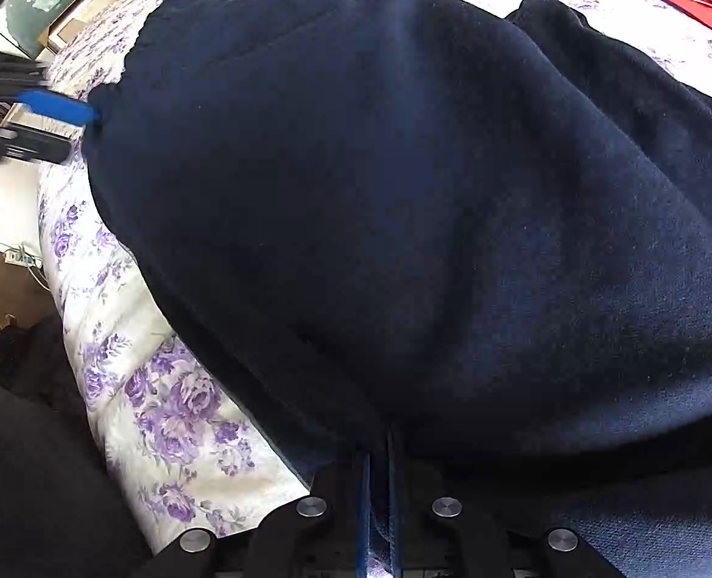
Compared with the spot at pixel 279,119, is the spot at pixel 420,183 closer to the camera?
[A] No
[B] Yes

[B] Yes

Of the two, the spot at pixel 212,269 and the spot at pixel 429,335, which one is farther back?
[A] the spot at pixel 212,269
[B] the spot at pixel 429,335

[A] the spot at pixel 212,269

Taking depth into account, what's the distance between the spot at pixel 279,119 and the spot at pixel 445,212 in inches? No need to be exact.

3 inches

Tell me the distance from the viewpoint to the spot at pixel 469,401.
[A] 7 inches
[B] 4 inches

[B] 4 inches

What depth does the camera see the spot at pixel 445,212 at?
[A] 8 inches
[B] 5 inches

[B] 5 inches

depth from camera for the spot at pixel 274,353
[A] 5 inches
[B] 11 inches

[A] 5 inches

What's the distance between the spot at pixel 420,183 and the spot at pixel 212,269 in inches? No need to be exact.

3 inches

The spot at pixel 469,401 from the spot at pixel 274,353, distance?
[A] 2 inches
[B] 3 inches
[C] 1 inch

[B] 3 inches

